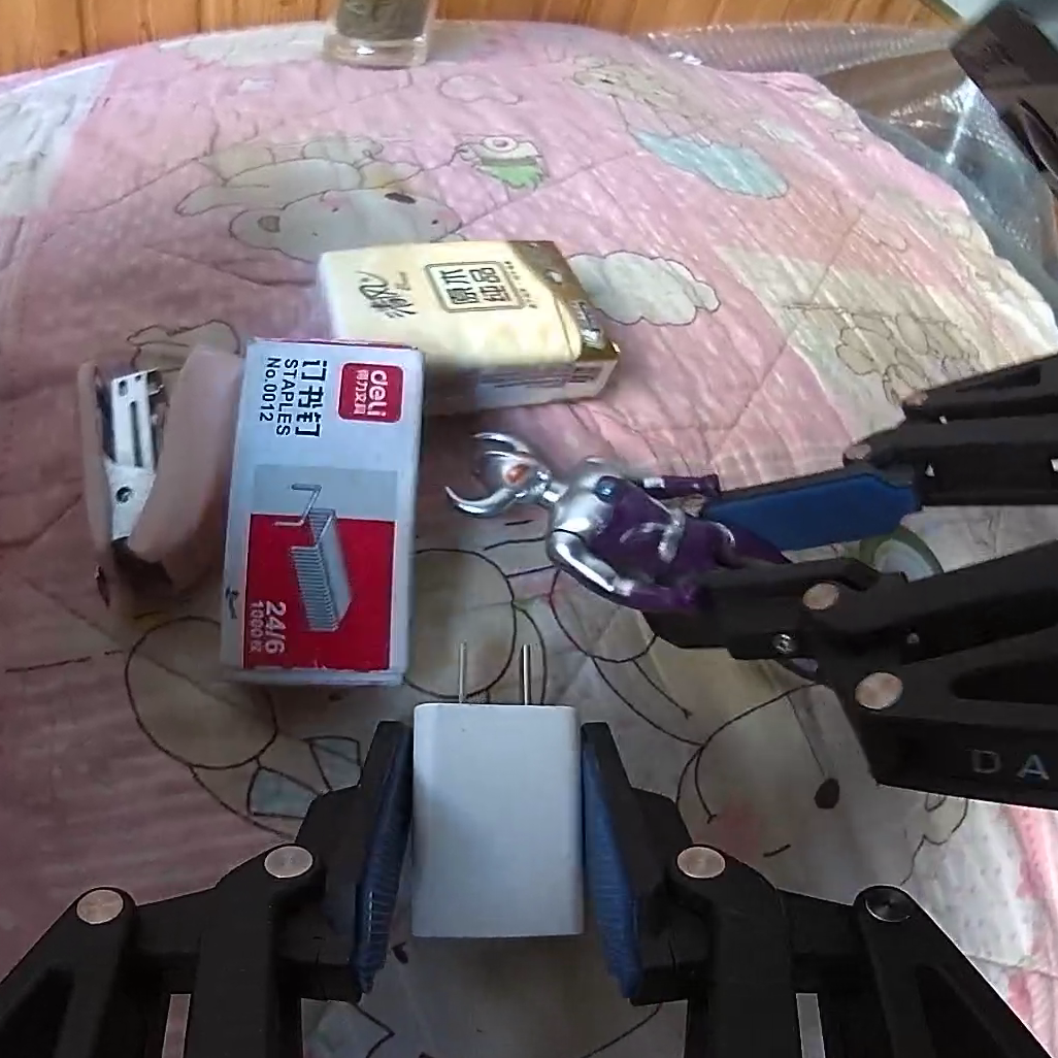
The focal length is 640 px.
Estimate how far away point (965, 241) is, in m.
0.38
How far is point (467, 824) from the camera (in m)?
0.10
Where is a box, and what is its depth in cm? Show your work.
Position in the image: (321, 514)
Edge pixels: (229, 508), (412, 518)
Apparent size = √((412 - 229)² + (518 - 508)²) = 183 px
Physical size ≈ 3.6 cm
Depth = focal length · physical size / apparent size = 640 · 3.6 / 183 = 12.6 cm
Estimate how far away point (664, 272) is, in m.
0.23
